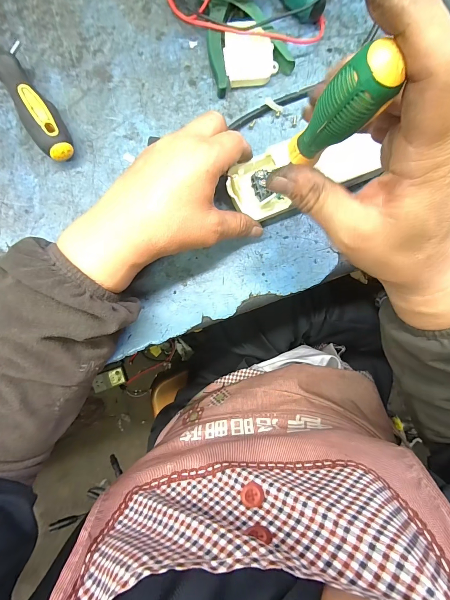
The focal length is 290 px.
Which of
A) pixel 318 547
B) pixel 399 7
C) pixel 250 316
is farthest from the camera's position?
pixel 250 316

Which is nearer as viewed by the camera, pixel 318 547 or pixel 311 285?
pixel 318 547

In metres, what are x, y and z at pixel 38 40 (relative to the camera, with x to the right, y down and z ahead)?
(-0.190, -0.263, 0.297)

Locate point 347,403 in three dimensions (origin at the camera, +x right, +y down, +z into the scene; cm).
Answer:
(15.8, 13.3, 37.7)

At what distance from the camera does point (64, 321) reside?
19.9cm

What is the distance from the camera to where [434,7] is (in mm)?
110

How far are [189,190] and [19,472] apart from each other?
255 millimetres

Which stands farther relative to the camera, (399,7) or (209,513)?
(209,513)

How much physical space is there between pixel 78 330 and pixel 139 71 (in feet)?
0.917

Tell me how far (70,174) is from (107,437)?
102.8 cm

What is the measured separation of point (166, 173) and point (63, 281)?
0.347 ft

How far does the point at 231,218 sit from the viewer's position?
25.7 cm

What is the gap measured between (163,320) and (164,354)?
83.0 cm

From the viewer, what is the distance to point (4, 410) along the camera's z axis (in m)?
0.202

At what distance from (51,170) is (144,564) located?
0.328 metres

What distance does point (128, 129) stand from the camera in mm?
302

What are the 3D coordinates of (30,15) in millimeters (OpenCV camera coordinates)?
(-198, -290, 298)

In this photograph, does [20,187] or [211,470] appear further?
[20,187]

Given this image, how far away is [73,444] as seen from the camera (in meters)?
1.053

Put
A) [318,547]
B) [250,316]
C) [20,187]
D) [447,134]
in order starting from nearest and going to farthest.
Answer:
[447,134]
[318,547]
[20,187]
[250,316]

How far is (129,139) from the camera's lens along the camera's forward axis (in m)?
0.301

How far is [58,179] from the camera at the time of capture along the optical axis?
0.292 m

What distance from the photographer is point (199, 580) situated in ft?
0.516
